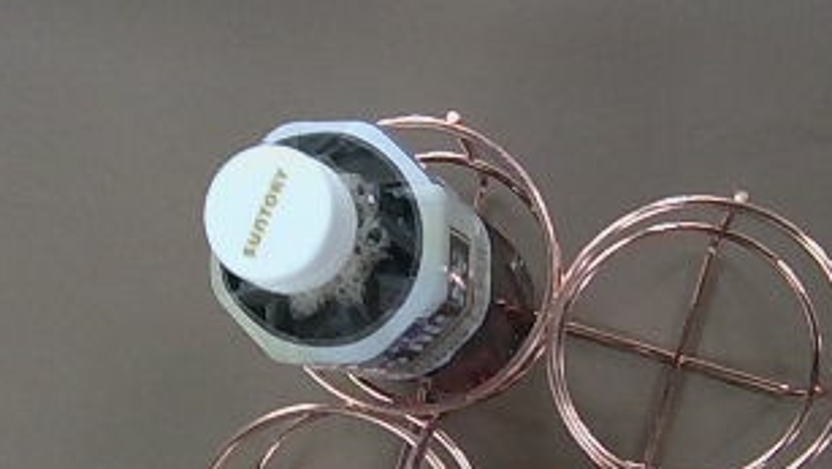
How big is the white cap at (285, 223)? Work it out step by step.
Actual size ≈ 3.8 cm
Edges: (212, 182), (352, 260)
Size in the image = √((352 − 212)² + (260 − 182)²) = 160 px
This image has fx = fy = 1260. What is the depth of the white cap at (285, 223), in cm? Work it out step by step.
Depth = focal length × actual size / size in the image = 1260 × 3.8 / 160 = 29.9 cm
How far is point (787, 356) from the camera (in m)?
0.472
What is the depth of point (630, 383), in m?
0.480
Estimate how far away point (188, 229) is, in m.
0.504
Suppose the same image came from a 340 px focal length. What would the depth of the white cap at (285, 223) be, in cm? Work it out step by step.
Depth = focal length × actual size / size in the image = 340 × 3.8 / 160 = 8.1 cm
